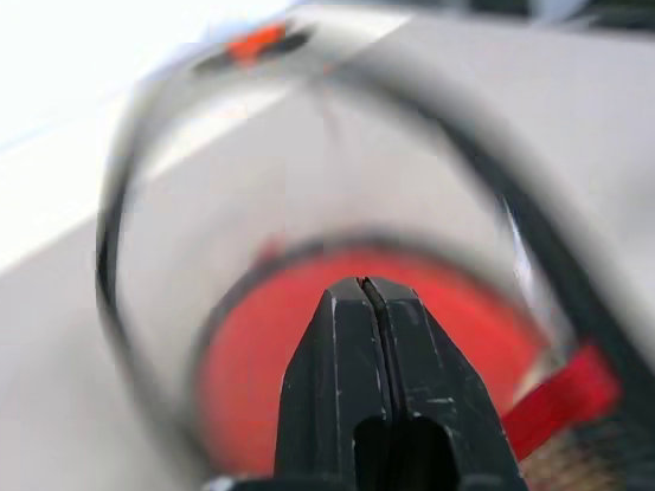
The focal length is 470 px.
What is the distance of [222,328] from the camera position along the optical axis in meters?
0.23

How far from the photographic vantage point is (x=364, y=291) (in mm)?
84

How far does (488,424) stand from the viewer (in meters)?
0.06

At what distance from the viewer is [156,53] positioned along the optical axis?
1.624ft

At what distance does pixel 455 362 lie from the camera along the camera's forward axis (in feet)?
0.22

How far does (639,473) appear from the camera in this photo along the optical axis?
0.12 m

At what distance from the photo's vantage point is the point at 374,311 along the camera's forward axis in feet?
0.25

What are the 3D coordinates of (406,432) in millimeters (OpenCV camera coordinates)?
(10, 25, 61)

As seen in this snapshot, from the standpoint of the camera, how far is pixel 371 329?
7.2cm

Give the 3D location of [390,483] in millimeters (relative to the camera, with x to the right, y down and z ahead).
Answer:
(9, 33, 63)

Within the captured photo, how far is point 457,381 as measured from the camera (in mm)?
65

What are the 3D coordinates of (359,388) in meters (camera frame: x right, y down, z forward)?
(0.004, 0.019, 0.063)

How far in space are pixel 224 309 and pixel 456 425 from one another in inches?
7.47

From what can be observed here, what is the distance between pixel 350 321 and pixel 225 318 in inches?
6.66
